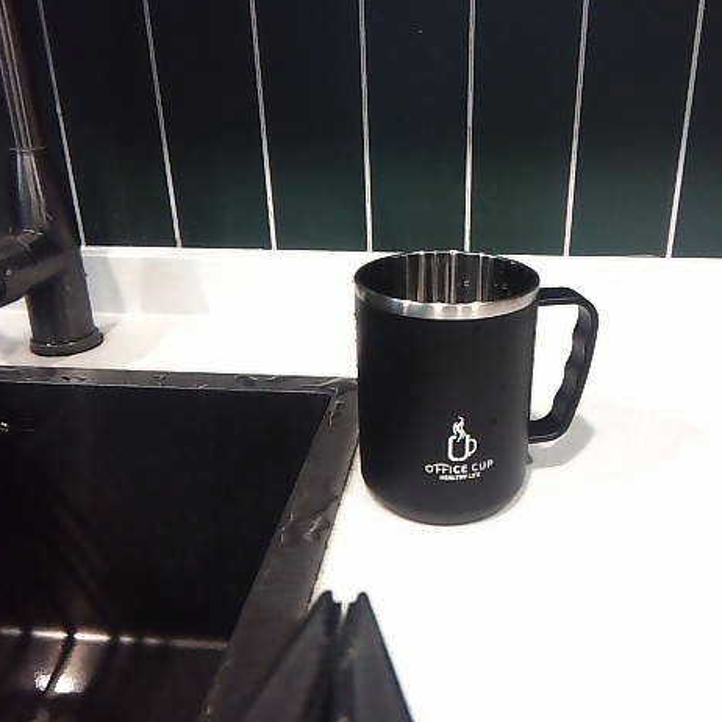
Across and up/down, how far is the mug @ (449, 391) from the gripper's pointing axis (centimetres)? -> Right by 1.8 centimetres; down by 9.1 centimetres
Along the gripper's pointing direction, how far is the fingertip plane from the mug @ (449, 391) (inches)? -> ~7.2 inches
